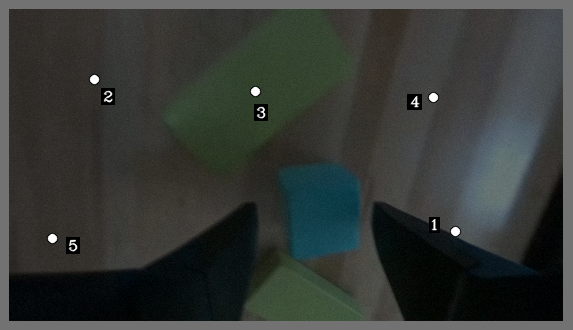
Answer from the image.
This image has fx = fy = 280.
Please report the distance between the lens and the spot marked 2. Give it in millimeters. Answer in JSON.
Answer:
{"estimate_mm": 105}
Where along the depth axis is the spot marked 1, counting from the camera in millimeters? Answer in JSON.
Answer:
{"estimate_mm": 164}
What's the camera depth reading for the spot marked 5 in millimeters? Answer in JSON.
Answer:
{"estimate_mm": 118}
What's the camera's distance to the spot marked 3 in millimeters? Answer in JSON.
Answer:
{"estimate_mm": 89}
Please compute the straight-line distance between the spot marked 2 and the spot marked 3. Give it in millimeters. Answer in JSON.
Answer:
{"estimate_mm": 65}
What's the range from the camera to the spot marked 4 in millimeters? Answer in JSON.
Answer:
{"estimate_mm": 136}
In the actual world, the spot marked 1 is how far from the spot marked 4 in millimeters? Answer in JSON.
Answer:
{"estimate_mm": 81}
